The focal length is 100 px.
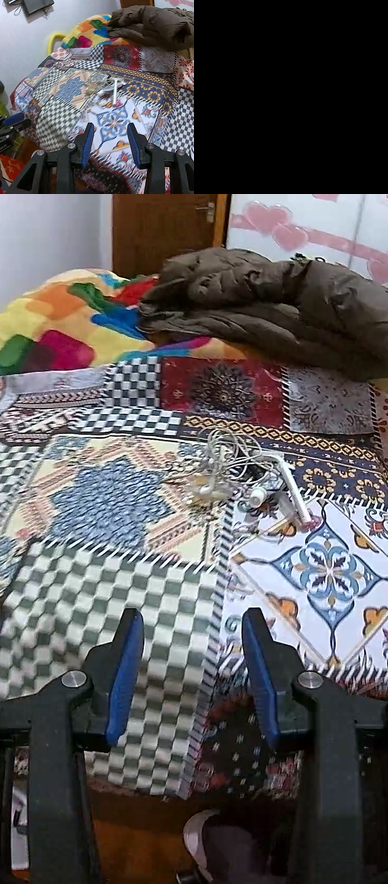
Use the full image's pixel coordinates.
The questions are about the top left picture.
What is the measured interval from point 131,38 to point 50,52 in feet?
3.807

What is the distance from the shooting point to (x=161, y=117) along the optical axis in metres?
0.269

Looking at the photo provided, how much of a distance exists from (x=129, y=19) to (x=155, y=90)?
1.137 ft

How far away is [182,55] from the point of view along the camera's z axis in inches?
11.56

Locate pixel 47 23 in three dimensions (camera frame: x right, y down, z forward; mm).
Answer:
(-699, -979, 1022)

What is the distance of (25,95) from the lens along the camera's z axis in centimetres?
46.5

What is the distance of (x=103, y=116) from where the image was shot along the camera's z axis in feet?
0.973

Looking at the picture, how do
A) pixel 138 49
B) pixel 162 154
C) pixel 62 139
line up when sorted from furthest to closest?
pixel 138 49
pixel 62 139
pixel 162 154

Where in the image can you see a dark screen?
(36, 0)

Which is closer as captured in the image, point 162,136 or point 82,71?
point 162,136

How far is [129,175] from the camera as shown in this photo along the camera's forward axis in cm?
18.4

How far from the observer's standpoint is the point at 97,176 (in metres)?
0.240

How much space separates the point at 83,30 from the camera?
687 millimetres

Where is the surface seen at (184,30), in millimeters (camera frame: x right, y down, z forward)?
(260, -214, 187)

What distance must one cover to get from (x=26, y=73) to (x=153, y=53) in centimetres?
136.0

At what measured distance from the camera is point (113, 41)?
1.517 ft

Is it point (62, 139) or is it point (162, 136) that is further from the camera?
point (62, 139)

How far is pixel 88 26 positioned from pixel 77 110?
2.248 ft
